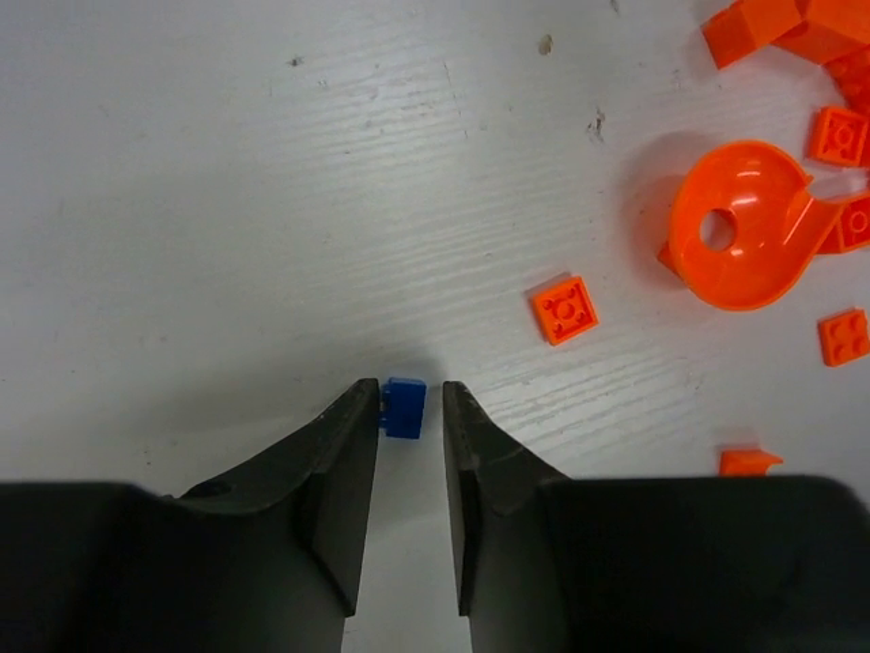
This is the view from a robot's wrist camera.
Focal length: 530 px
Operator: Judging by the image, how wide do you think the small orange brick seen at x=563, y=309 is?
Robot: 17 mm.
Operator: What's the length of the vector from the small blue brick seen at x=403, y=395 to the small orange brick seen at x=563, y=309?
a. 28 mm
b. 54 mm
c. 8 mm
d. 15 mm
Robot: b
